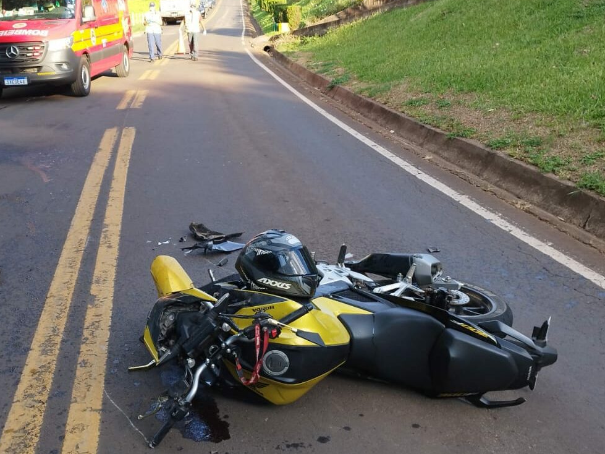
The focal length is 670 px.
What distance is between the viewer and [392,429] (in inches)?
129

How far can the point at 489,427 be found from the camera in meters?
3.36

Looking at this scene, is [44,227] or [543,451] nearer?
[543,451]

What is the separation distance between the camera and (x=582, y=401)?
3584 mm

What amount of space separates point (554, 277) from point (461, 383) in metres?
2.09

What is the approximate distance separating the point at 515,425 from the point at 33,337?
2749 millimetres

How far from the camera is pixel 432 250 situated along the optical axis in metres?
4.42

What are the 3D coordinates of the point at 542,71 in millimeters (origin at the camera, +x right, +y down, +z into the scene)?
(3639, -2371, 10717)

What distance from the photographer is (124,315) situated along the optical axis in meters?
4.27

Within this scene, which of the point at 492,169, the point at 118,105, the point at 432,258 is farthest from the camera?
the point at 118,105

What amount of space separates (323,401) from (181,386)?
77 cm

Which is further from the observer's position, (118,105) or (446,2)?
(446,2)

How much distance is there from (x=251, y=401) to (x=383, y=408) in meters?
0.67

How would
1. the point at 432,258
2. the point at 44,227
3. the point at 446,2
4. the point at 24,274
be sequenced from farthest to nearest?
the point at 446,2
the point at 44,227
the point at 24,274
the point at 432,258

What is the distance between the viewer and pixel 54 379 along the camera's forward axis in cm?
354

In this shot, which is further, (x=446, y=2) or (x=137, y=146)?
(x=446, y=2)

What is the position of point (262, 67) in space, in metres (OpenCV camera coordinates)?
(-1.29, -5.06, 21.33)

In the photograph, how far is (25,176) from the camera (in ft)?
25.2

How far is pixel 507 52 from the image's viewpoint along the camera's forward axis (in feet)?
41.6

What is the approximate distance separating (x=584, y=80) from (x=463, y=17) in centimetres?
802

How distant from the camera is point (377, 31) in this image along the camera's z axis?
20886mm

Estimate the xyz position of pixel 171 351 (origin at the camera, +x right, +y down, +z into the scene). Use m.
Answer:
(-0.64, 0.61, 3.24)

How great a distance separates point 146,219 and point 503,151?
13.8ft
